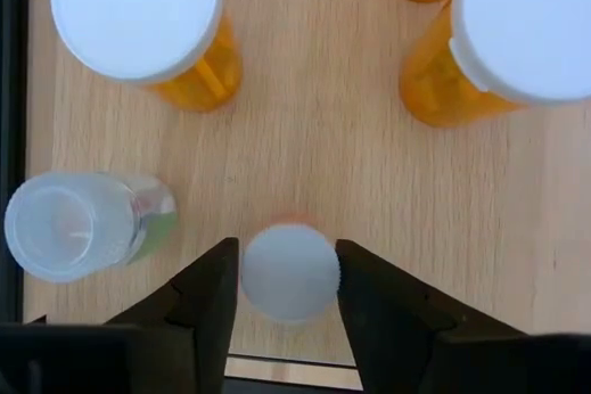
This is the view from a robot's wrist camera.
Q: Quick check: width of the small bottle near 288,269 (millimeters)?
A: 25 mm, roughly.
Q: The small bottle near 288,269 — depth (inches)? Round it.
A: 4 in, roughly.
